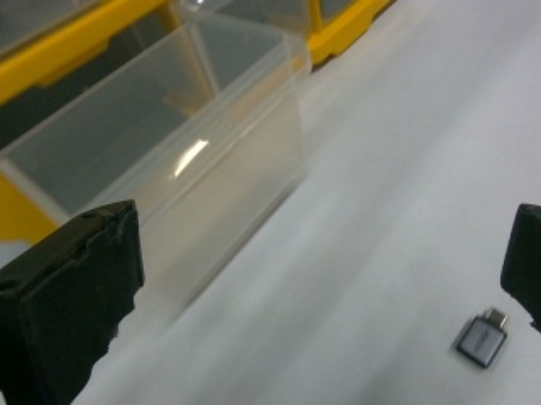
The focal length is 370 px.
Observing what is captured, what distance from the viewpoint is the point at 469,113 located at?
0.25 metres

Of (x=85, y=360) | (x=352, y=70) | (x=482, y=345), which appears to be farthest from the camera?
(x=352, y=70)

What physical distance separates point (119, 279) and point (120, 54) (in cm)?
15.6

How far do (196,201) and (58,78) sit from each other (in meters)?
0.09

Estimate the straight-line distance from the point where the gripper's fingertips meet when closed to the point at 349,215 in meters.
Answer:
0.11

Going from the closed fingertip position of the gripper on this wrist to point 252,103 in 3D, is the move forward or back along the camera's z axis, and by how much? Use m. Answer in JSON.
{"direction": "forward", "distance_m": 0.036}

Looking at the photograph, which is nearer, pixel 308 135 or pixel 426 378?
pixel 426 378

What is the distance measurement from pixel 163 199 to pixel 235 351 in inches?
3.66

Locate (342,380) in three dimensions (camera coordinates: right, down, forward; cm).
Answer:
(3.3, 8.1, 16.5)

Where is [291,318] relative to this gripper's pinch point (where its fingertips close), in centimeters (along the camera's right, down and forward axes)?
(-0.4, 5.7, 7.7)

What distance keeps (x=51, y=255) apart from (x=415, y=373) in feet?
0.51

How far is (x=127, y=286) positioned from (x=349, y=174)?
179 millimetres

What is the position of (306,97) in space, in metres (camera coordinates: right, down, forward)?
(0.030, -0.085, 0.295)

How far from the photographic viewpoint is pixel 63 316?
2.52 inches

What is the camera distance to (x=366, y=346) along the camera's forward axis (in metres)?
0.17

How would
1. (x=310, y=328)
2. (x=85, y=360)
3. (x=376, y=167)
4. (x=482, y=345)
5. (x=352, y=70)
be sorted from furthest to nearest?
(x=352, y=70) > (x=376, y=167) > (x=310, y=328) > (x=482, y=345) > (x=85, y=360)

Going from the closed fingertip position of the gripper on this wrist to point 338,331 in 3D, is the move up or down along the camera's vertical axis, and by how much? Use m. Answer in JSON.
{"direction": "down", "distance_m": 0.061}

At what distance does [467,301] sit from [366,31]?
261 millimetres

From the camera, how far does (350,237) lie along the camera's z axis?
20.9cm

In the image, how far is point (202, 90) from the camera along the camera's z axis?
0.23m

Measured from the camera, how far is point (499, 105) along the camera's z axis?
245mm

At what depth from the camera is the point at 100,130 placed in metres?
0.20

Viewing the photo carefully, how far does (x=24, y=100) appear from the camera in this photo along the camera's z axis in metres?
0.17

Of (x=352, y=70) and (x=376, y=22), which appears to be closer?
(x=352, y=70)

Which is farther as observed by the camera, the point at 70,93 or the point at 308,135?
the point at 308,135

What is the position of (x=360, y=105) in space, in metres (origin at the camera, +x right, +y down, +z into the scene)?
(0.069, -0.074, 0.276)

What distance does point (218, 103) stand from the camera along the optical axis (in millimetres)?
138
